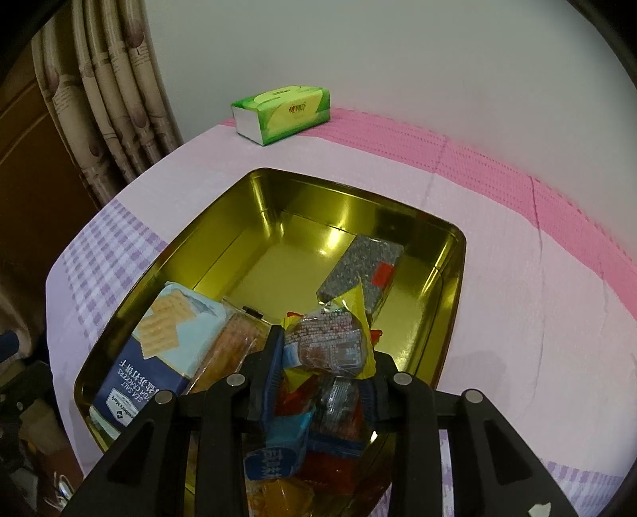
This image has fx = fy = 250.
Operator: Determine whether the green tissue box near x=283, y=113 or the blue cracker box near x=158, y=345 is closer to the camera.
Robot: Pretty sure it's the blue cracker box.
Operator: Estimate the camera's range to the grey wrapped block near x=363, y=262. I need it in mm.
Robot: Depth: 152 mm.
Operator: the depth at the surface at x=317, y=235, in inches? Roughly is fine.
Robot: 8 in.
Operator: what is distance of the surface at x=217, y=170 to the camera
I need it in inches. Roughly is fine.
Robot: The surface at x=217, y=170 sits about 11 in away.
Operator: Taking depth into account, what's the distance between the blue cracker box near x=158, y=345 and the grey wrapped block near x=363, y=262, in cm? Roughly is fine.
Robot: Roughly 14 cm in a straight line.
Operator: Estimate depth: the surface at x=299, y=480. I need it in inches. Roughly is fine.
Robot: Looks like 4 in.
